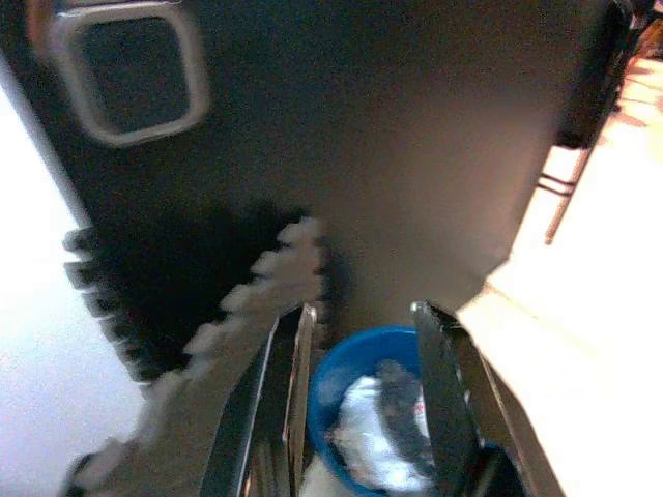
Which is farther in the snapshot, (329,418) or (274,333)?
(329,418)

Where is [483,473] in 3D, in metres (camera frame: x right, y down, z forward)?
(0.024, 0.036, 0.069)

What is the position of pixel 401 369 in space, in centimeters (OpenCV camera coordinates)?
(11.3, 20.2, 72.2)

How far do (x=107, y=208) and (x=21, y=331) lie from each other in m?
0.259

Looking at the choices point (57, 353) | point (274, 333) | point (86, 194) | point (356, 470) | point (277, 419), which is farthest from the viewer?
point (356, 470)

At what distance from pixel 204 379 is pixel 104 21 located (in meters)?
0.240

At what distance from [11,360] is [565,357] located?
0.999 m

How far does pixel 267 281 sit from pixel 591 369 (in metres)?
0.850

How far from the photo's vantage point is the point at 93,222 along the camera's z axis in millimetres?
301

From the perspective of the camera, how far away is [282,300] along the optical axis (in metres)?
0.408

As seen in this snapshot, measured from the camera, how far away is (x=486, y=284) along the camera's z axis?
43.66 inches

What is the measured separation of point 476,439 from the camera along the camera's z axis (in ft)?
0.234

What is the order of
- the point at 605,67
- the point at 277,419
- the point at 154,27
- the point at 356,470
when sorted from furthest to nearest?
1. the point at 605,67
2. the point at 356,470
3. the point at 154,27
4. the point at 277,419

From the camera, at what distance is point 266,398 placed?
75 mm

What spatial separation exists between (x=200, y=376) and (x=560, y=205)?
3.732 feet

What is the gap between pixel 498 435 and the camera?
69mm

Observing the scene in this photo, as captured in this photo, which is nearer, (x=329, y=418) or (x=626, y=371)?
(x=329, y=418)

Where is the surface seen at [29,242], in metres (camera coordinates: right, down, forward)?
(-0.298, -0.009, 0.408)

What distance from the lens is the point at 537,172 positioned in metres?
0.940

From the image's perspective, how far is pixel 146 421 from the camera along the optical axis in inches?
11.11

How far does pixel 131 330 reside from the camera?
0.383m

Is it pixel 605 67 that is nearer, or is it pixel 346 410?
pixel 346 410

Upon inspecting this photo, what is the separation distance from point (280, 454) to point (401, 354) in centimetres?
67.8
